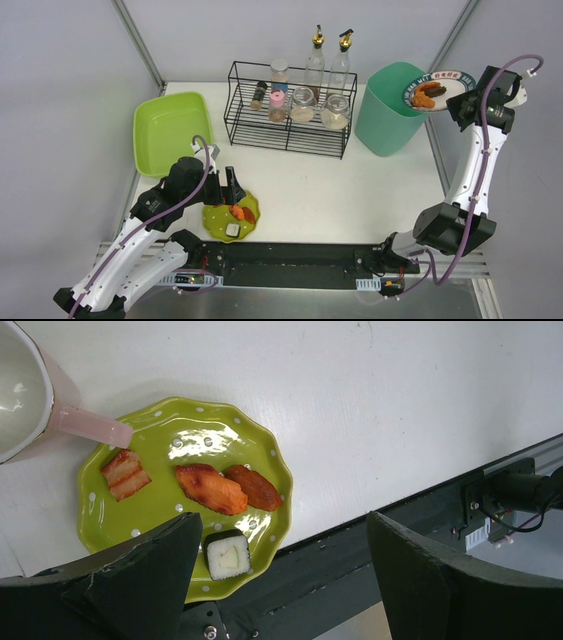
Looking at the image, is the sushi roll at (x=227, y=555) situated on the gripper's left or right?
Left.
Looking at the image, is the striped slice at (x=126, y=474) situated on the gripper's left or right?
Left.
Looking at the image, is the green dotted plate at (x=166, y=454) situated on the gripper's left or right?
Left.
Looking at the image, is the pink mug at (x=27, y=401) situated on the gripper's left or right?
Left.
